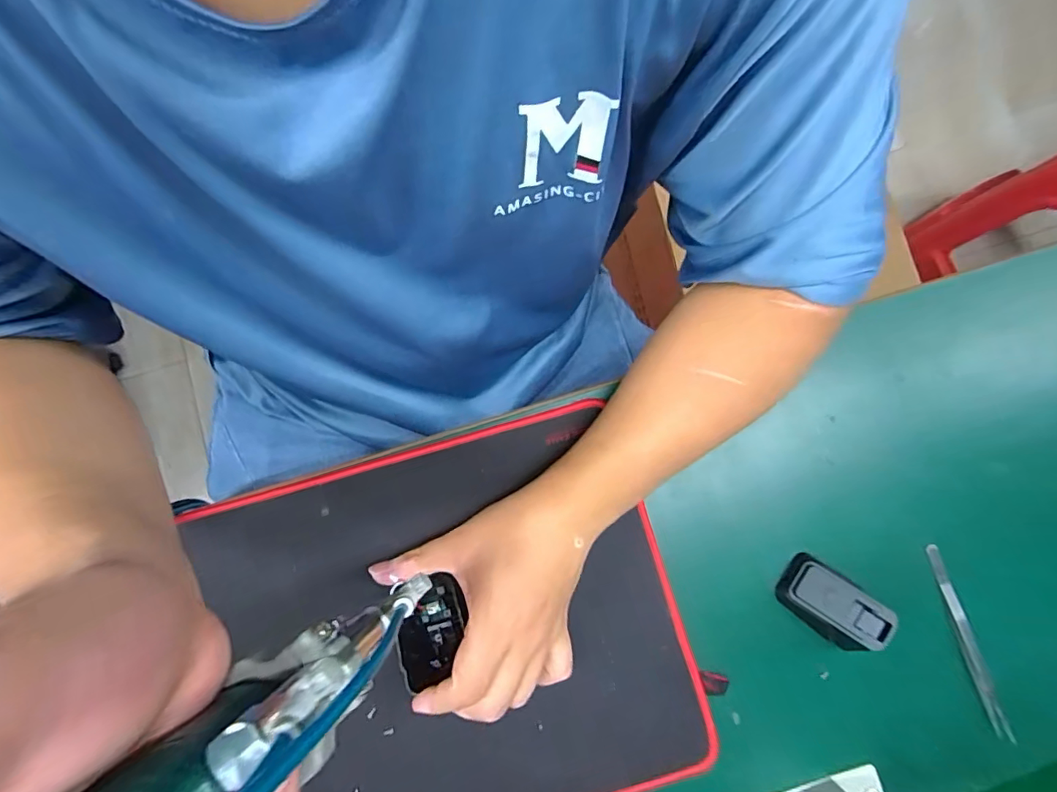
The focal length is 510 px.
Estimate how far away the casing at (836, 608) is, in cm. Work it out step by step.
Edge pixels: (784, 569), (886, 646)
Actual size across the view ≈ 9.0 cm
Apparent size = sqrt((886 - 784)^2 + (646 - 569)^2) = 128 px
Distance from the camera = focal length * actual size / apparent size = 510 * 9.0 / 128 = 35.9 cm
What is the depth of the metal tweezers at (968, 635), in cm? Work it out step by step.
Edge pixels: (929, 544), (1004, 739)
Actual size across the view ≈ 15.1 cm
Apparent size = sqrt((1004 - 929)^2 + (739 - 544)^2) = 209 px
Distance from the camera = focal length * actual size / apparent size = 510 * 15.1 / 209 = 36.8 cm
